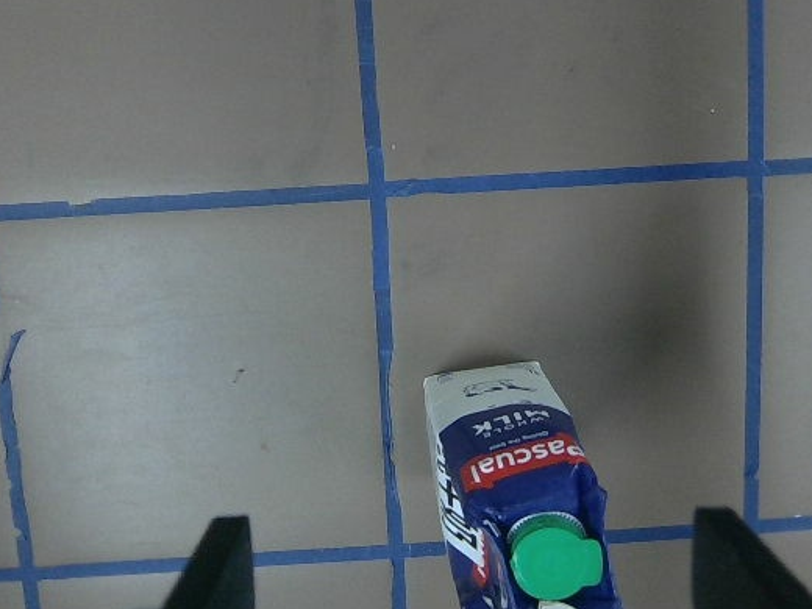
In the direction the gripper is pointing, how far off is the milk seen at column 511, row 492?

About 5.1 inches.

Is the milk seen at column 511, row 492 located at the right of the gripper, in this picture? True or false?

True.

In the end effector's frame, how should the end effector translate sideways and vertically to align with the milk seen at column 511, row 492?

Right: 1.1 inches, down: 1.9 inches.

